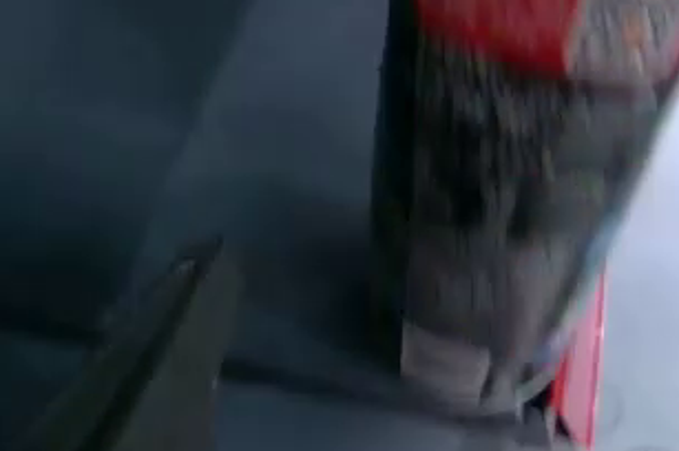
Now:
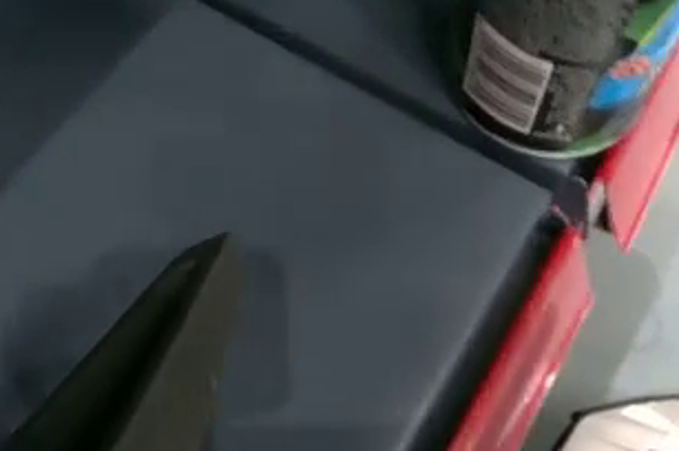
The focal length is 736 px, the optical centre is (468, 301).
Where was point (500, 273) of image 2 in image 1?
out of view
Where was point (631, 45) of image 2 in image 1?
[559, 315]
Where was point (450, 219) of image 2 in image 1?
out of view
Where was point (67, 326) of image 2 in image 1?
out of view
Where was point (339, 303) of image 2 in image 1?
out of view
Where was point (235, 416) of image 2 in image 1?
out of view
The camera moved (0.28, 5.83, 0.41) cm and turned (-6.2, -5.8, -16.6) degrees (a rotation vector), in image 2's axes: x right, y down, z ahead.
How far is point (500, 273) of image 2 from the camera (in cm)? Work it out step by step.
Same point in image 1: out of view, so can't triangulate
Depth ≈ 21.5 cm
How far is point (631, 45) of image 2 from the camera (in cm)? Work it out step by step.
Same point in image 1: (559, 315)
Lens distortion: small
With the camera's turn undone = (559, 315) rotated by (6.2, 5.8, 16.6) degrees = (639, 273)
Shift in y = 273 - 45 = 228 px
Pixels from centre = 273 - 301 = -28 px
Depth = (focal length × move down - pixels from centre × move ahead) / shift = (736 × 5.83 - (-28) × 0.41) / 228 = (4290.88 - (-11.48)) / 228 = 4302.36 / 228 = 18.9 cm
